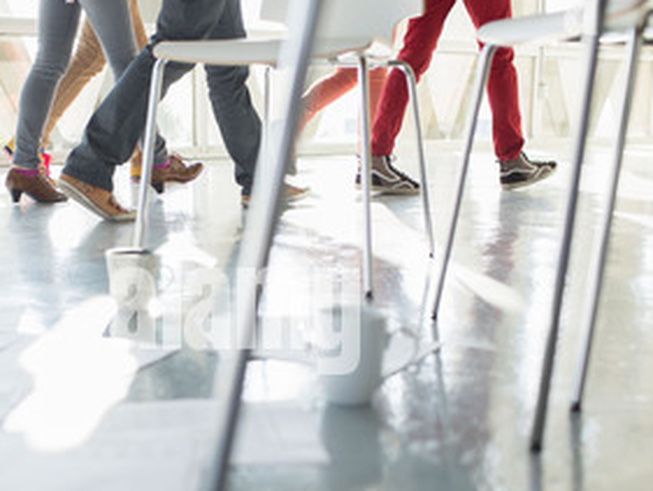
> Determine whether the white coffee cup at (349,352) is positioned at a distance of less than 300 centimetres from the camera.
yes
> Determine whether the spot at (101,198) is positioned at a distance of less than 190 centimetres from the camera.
no
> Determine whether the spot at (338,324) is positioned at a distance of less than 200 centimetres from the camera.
yes
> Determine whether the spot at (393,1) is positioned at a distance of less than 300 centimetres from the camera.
yes
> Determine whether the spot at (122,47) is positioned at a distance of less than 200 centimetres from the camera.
no
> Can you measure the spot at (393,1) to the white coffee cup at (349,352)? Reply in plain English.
The 3D distance between the spot at (393,1) and the white coffee cup at (349,352) comes to 103.4 centimetres.
